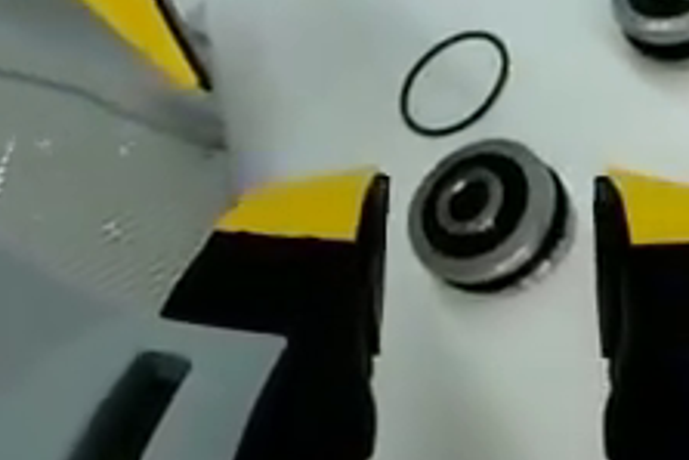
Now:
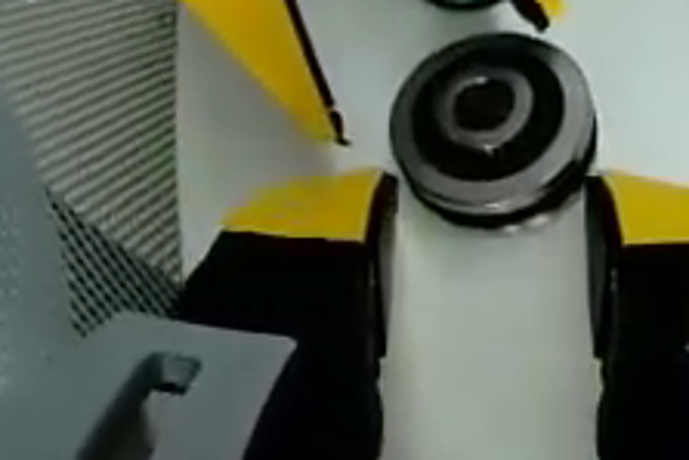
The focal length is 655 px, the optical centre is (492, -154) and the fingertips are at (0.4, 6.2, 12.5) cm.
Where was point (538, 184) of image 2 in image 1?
[517, 246]
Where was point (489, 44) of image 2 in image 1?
[467, 154]
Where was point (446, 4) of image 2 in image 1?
[435, 133]
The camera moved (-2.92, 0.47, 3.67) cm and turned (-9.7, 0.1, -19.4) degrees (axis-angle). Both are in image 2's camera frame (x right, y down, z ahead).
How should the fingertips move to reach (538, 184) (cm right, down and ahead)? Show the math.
Same point in image 1: (517, 246)
Lens distortion: too large to triangulate
Depth by eye ≈ 10.8 cm
Right of the camera ≈ 0.8 cm
Down from the camera ≈ 6.2 cm
From the fingertips = (right, down, depth) - fingertips = (0.8, 6.2, 10.8) - (0.4, 6.2, 12.5) = (0.4, 0.0, -1.7) cm
If I closed now, would that point be between the fingertips? yes
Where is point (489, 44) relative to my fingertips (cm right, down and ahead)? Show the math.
Same point in image 1: (467, 154)
Lens distortion: too large to triangulate
Depth by eye ≈ 13.6 cm
Right of the camera ≈ -0.1 cm
Down from the camera ≈ 4.3 cm
From the fingertips = (right, down, depth) - fingertips = (-0.1, 4.3, 13.6) - (0.4, 6.2, 12.5) = (-0.5, -1.9, 1.1) cm
If I closed now, would that point be between the fingertips? no
